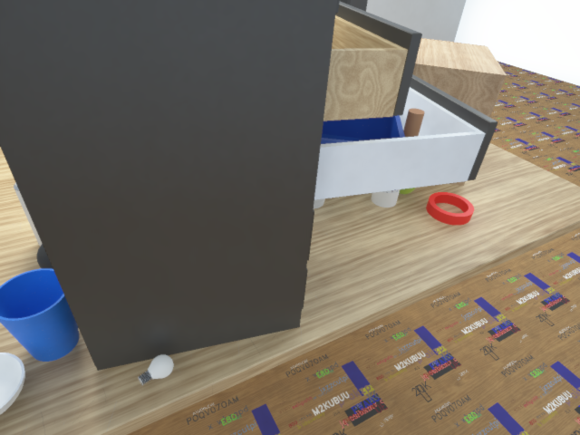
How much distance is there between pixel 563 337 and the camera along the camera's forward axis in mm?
1380

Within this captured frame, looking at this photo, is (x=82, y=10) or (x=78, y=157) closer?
(x=82, y=10)

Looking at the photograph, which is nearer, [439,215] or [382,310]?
[382,310]

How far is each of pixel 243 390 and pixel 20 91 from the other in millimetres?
1055

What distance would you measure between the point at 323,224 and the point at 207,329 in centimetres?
37.1

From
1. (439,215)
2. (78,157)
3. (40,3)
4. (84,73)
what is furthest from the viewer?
(439,215)

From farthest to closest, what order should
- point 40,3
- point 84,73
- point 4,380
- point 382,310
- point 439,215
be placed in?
1. point 439,215
2. point 382,310
3. point 4,380
4. point 84,73
5. point 40,3

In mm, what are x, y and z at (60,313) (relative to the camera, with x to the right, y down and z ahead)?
(-299, 124, 495)

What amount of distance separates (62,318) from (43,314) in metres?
0.033

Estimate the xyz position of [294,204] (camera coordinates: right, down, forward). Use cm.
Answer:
(0.6, -1.6, 45.5)

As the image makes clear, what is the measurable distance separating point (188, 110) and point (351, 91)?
0.177 metres

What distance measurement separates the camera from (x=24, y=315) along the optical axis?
0.534 m

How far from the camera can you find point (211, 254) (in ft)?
1.518

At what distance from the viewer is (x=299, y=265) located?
0.519m

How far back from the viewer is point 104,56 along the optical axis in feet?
1.010

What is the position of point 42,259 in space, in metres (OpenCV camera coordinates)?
(-0.406, 0.069, 0.623)

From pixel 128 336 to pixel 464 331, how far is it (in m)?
1.242

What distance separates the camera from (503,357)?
129.8 cm

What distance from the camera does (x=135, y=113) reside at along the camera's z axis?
0.341 metres

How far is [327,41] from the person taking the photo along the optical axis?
352mm

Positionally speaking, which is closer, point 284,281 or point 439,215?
point 284,281

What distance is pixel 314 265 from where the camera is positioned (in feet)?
2.364

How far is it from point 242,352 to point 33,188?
13.77 inches
